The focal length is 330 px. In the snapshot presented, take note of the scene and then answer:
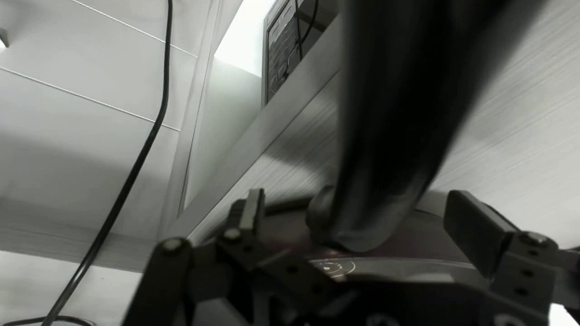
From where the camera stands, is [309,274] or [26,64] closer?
[309,274]

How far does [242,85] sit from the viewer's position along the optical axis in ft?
2.132

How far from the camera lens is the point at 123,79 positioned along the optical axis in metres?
0.527

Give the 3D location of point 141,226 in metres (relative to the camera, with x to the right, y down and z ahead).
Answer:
(-0.184, 0.079, 0.414)

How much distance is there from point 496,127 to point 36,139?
18.65 inches

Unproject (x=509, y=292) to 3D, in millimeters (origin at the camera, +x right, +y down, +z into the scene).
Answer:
(55, 32, 83)

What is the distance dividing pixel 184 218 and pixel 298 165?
0.453ft

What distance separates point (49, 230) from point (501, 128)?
1.295 feet

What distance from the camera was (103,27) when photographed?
0.564 metres

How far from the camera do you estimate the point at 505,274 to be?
9.0 centimetres

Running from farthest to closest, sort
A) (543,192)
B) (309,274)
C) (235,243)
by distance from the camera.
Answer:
(543,192) > (235,243) > (309,274)

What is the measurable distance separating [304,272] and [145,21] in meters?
0.677

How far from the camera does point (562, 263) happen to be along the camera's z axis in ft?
0.364

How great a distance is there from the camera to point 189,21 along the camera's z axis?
716 millimetres

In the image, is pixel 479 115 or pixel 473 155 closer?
pixel 479 115

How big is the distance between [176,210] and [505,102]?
1.310 ft

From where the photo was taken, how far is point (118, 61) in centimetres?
54.2

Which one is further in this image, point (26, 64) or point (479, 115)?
point (26, 64)

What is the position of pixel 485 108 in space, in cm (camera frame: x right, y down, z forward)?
(10.1, -2.8, 17.2)

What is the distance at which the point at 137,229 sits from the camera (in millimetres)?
408

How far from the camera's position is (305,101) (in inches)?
6.46

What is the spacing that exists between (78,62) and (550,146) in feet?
1.884

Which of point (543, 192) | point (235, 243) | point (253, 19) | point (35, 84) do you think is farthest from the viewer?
point (253, 19)
